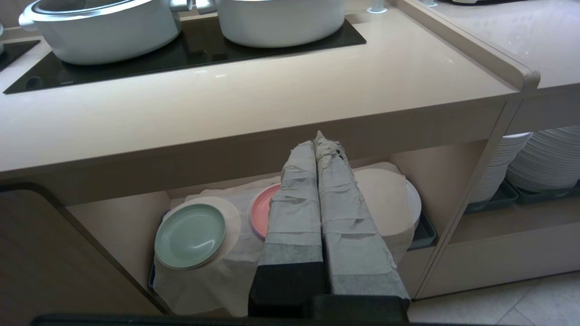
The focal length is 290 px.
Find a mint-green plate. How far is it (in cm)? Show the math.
Location: (190, 237)
Endpoints: (156, 236), (224, 236)
Span in pixels = 224 − 156 = 68 px
Actual span ≈ 18.9 cm
Distance = focal length × actual span / span in pixels = 290 × 18.9 / 68 = 80.6 cm
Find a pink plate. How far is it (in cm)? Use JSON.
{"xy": [260, 204], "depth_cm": 84.0}
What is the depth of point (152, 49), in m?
0.69
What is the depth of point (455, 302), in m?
1.07
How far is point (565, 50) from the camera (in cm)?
54.2
